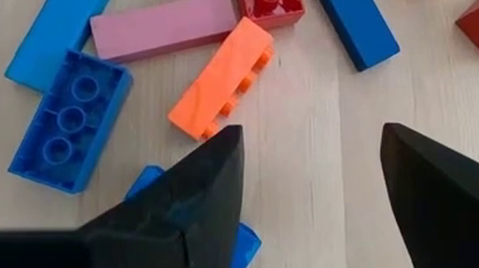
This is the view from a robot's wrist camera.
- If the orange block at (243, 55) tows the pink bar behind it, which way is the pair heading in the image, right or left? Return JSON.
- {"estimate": "right"}
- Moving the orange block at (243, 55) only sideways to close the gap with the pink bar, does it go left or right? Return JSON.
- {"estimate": "left"}
